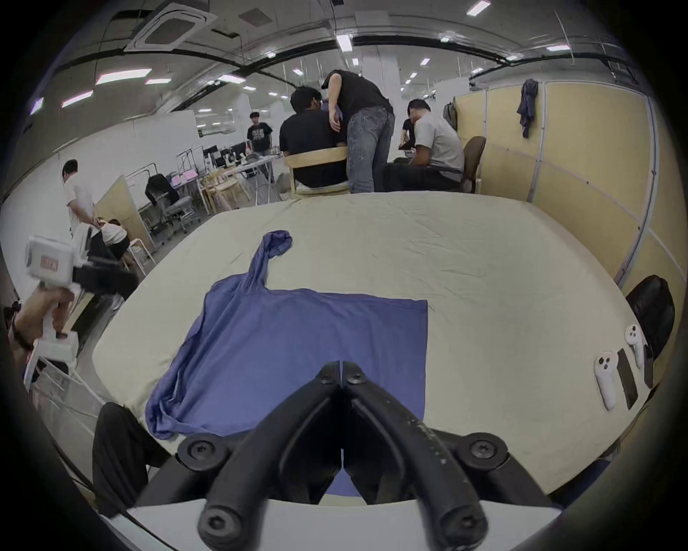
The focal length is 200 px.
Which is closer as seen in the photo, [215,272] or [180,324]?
[180,324]

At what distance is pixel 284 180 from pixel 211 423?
211.0 cm

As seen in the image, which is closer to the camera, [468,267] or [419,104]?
[468,267]

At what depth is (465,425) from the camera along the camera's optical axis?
205 millimetres

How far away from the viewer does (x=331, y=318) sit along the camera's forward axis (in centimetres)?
39.8

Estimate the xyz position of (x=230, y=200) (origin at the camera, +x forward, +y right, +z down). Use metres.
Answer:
(3.114, -2.037, -1.350)

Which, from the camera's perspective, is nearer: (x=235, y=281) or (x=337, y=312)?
(x=337, y=312)

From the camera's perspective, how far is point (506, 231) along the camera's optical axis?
1.857ft

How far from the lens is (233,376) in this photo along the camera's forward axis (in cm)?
30.9

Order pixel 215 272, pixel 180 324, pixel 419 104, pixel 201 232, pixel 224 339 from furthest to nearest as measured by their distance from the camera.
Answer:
pixel 419 104 > pixel 201 232 > pixel 215 272 > pixel 180 324 > pixel 224 339

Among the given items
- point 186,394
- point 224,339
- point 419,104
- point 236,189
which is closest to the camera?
point 186,394

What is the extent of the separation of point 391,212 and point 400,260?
1.054 feet

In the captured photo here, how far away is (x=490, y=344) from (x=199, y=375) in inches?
21.93

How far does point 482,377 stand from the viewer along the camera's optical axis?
0.253m

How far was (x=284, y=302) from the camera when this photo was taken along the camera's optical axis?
1.455 ft

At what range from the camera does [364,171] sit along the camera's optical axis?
45.45 inches

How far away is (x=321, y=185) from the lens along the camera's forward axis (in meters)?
1.374

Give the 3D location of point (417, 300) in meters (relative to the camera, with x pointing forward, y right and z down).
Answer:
(0.404, 0.153, 0.049)

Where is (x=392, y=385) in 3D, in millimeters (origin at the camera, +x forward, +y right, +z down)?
(278, 73, 167)

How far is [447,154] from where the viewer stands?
44.05 inches

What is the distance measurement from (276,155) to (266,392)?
1.943 metres

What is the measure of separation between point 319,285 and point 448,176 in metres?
1.276

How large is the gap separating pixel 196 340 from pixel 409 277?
0.511m
